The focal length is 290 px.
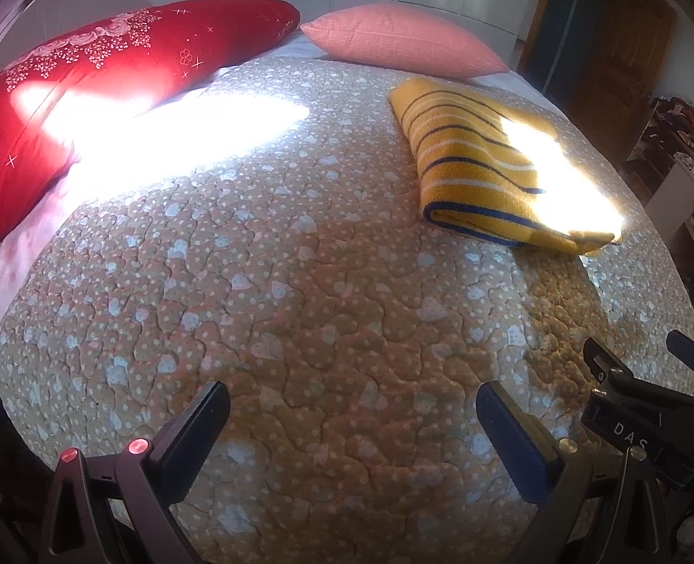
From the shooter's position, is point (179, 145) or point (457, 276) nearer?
point (457, 276)

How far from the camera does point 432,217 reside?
7.15 inches

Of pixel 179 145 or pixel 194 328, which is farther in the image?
pixel 179 145

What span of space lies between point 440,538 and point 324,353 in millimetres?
118

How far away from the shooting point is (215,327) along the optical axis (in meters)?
0.151

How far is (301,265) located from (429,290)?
0.082 meters

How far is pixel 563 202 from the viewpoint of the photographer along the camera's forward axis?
187 millimetres

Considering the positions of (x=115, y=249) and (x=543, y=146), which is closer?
(x=115, y=249)

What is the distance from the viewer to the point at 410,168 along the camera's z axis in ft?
0.843

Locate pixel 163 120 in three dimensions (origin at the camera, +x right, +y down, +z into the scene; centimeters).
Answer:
(-27.0, -24.2, 31.8)

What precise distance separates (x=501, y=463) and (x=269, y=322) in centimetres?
15.1

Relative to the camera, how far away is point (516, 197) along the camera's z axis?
18.0 centimetres

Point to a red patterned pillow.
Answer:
[95,75]

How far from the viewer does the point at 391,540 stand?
9.7cm

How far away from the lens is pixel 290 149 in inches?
10.52

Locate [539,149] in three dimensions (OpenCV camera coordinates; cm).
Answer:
(19.2, -13.8, 22.6)

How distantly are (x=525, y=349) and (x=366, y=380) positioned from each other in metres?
0.105

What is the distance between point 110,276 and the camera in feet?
0.527
